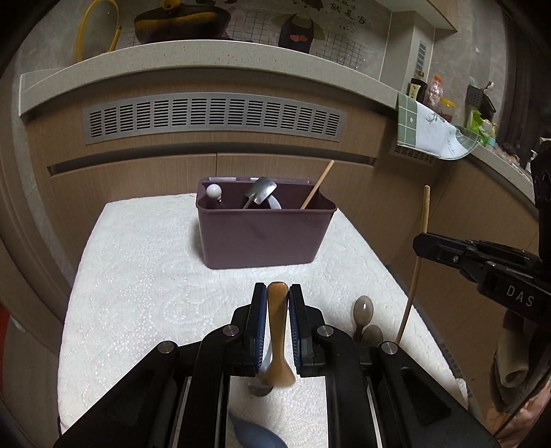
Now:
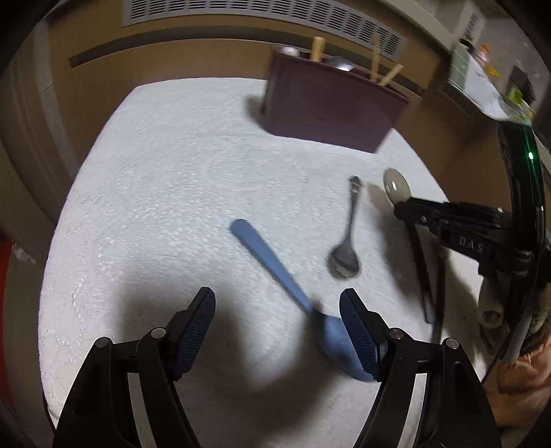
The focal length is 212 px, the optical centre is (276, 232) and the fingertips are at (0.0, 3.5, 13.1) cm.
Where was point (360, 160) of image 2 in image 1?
[292, 277]
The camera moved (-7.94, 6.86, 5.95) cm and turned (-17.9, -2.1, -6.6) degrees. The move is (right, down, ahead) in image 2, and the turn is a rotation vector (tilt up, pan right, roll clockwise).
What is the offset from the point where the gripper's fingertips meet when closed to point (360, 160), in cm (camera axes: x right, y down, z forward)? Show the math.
Match in image 1: (292, 277)
Lens distortion: too large to triangulate
Estimated depth ≈ 25.7 cm
Right of the camera ≈ 11.3 cm
Down from the camera ≈ -9.7 cm
From the fingertips = (right, down, depth) − fingertips = (11.3, -9.7, 25.7) − (0.0, 3.5, 13.1) = (11.3, -13.2, 12.6) cm
If I closed now, would that point be between the fingertips? no
